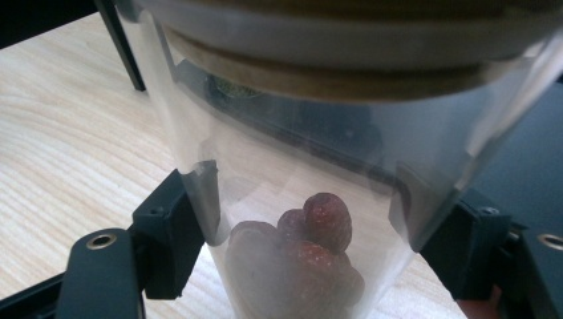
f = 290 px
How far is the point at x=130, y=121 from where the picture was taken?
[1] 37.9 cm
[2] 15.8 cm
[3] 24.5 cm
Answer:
[3]
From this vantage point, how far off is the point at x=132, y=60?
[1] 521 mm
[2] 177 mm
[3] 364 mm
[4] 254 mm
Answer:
[4]
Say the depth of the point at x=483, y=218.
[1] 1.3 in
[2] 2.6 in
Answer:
[2]
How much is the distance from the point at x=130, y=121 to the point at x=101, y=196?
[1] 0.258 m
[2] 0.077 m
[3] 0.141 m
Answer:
[2]
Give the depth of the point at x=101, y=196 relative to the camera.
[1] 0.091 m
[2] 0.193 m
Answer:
[2]
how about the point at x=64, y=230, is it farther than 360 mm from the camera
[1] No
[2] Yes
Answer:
[1]
